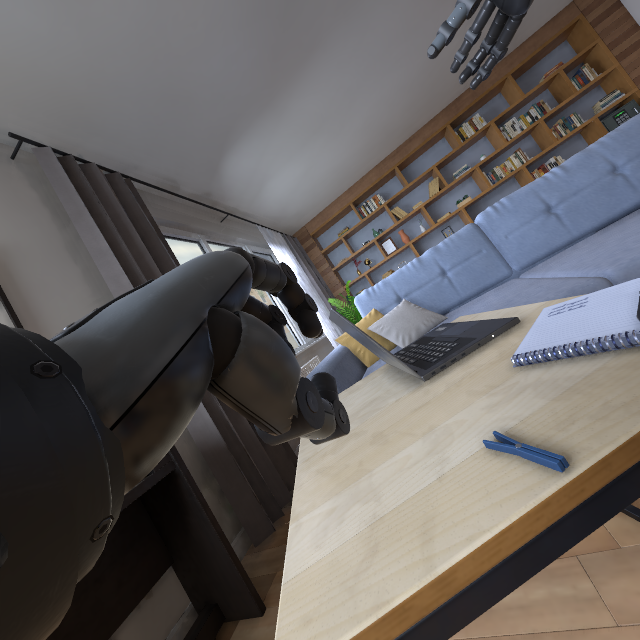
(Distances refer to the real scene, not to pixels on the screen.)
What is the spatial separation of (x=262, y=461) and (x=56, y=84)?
2.46m

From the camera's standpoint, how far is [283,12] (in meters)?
1.74

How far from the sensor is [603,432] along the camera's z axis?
0.694ft

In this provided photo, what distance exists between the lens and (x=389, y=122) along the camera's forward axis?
11.522 feet

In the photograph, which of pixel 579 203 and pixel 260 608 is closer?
pixel 260 608

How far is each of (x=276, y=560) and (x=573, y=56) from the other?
21.549 feet

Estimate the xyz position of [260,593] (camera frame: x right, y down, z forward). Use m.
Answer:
(-0.252, 1.159, 1.107)

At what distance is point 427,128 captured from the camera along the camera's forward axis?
4074 millimetres

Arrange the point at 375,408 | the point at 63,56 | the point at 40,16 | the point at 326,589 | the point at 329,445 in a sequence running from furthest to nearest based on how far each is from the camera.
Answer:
the point at 63,56
the point at 40,16
the point at 375,408
the point at 329,445
the point at 326,589

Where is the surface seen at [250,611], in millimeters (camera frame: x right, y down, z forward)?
(-268, 1125, 1008)

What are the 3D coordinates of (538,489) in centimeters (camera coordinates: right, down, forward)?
(16.7, 12.9, 19.9)

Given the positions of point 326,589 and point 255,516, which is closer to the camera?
point 326,589

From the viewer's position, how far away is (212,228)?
298.4cm

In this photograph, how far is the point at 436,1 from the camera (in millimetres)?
2291

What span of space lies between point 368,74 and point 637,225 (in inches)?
104.07

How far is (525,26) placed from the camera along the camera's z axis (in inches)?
129.54

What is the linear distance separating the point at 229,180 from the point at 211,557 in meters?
3.09

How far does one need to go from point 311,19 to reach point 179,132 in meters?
1.26

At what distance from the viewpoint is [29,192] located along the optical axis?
1520mm

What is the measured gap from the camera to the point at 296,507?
0.37m

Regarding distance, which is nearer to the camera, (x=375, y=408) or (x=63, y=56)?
(x=375, y=408)

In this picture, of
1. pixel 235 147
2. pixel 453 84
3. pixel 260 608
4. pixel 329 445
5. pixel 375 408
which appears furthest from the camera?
pixel 453 84

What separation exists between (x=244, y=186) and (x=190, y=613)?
3431 millimetres
